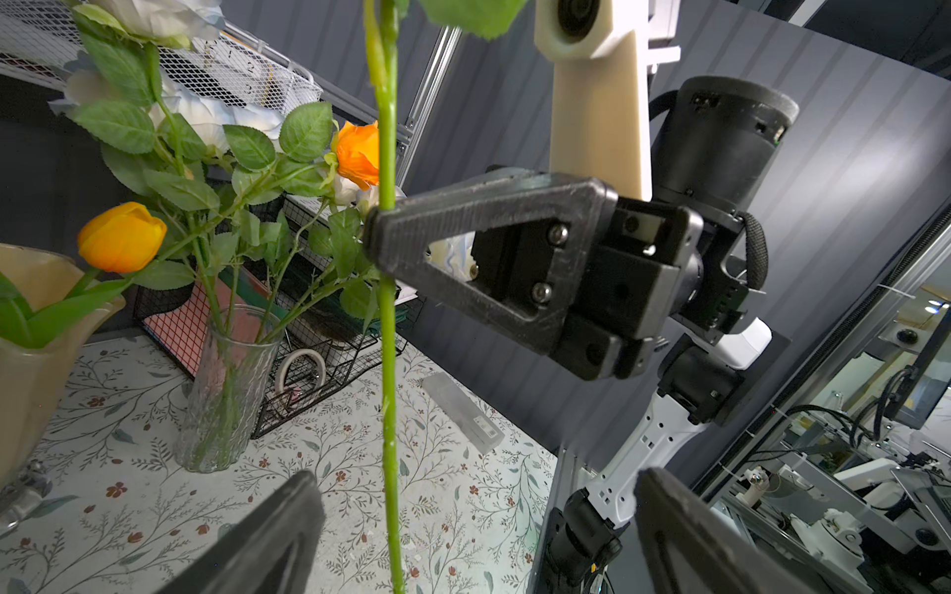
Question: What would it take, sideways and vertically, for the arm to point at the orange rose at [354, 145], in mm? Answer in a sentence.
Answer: Relative to where the gripper currently aims, the orange rose at [354, 145] lies 118 mm left and 64 mm up.

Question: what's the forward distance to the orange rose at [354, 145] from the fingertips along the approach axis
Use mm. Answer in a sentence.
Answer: The forward offset of the orange rose at [354, 145] from the gripper's fingertips along the approach axis is 295 mm.

